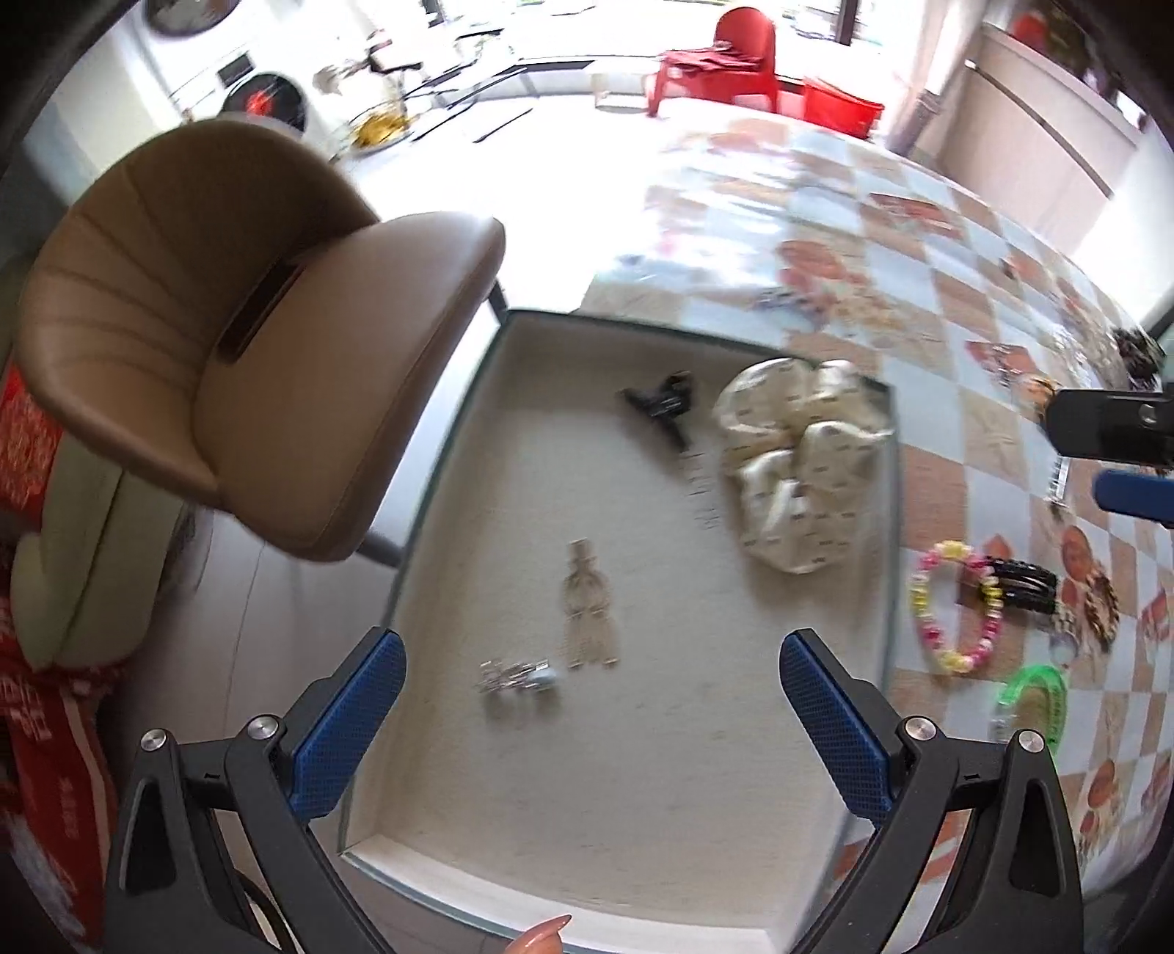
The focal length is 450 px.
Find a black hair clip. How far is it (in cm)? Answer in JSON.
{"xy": [662, 405], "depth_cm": 21.5}
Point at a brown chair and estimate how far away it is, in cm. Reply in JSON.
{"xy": [219, 353], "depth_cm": 47.1}
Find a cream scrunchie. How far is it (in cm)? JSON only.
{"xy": [801, 464], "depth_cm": 18.8}
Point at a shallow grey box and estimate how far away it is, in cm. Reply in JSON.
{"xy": [469, 412], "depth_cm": 21.0}
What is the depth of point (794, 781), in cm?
16.7
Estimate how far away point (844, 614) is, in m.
0.190
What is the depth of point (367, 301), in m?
0.455
